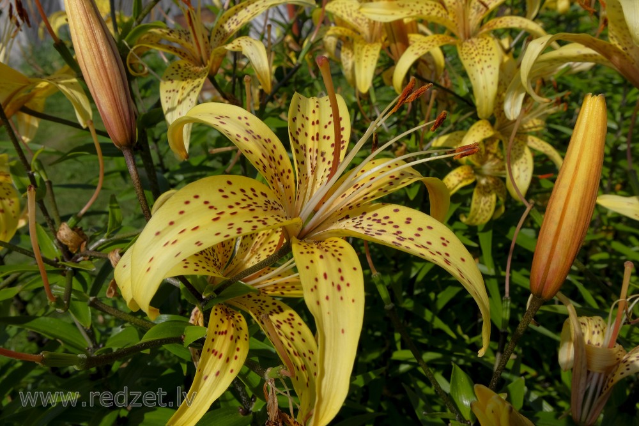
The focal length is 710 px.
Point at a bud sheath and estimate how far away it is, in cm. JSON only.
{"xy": [570, 201], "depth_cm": 26.5}
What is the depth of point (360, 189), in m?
0.30
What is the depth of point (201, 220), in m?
0.25
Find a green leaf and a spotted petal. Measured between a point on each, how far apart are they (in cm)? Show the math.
Green leaf: pixel (462, 391), depth ~ 32.2 cm
Spotted petal: pixel (200, 227), depth ~ 25.1 cm
Offset across the image ~ 13.1 cm
Depth offset = 32.2 - 25.1 = 7.1 cm
Total distance = sqrt(offset across the image**2 + depth offset**2) = sqrt(13.1**2 + 7.1**2) = 14.9 cm
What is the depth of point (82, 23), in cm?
27.6
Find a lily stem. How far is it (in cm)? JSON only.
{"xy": [515, 339], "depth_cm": 29.3}
